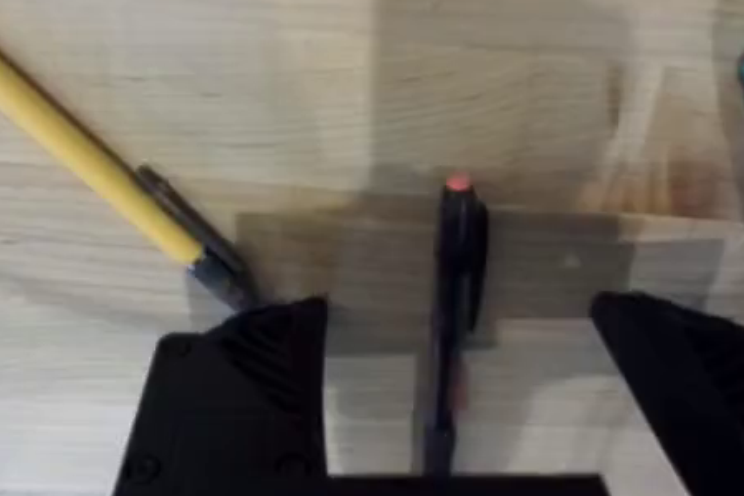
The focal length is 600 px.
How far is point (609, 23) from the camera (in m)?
0.167
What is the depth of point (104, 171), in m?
0.174
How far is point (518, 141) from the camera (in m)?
0.182
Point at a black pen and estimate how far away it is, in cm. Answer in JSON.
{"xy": [462, 248], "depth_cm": 18.6}
